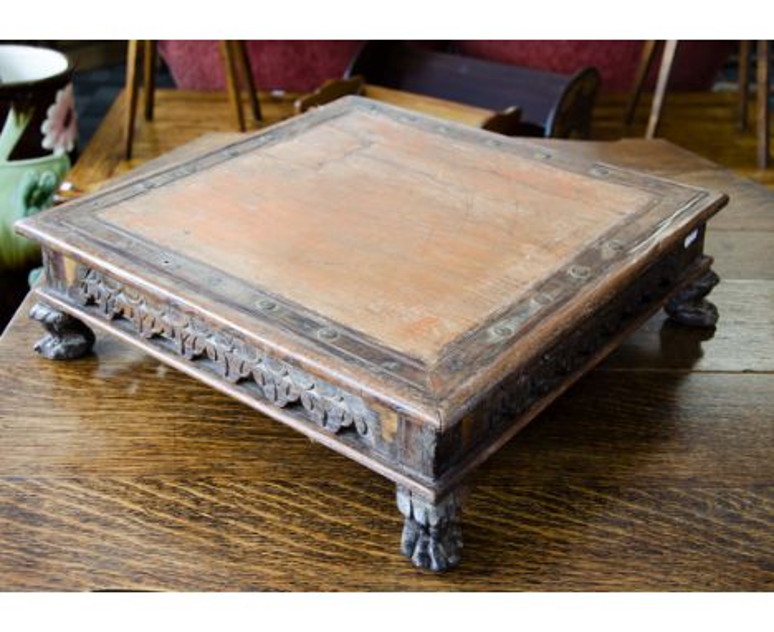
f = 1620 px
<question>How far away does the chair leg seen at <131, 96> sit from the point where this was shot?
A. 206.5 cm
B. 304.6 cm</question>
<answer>A.</answer>
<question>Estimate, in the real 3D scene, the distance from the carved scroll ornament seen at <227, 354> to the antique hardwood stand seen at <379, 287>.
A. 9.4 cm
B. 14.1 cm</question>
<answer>B.</answer>
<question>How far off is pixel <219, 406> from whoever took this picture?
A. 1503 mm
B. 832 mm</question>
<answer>A.</answer>
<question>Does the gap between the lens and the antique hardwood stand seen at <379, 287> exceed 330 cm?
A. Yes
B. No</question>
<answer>B.</answer>
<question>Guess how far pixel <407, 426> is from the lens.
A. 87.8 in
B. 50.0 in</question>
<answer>B.</answer>
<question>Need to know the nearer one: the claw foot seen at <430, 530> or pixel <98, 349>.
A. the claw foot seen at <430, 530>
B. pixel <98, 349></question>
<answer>A.</answer>
